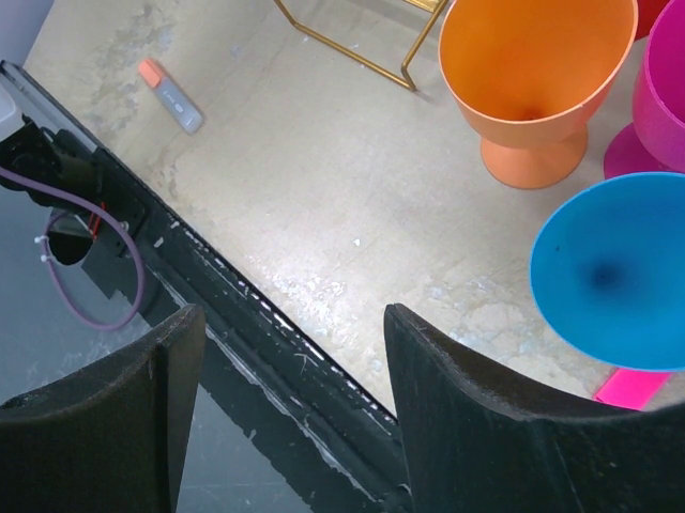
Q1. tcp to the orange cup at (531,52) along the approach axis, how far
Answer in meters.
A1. 0.183

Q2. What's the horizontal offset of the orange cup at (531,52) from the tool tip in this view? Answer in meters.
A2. right 0.138

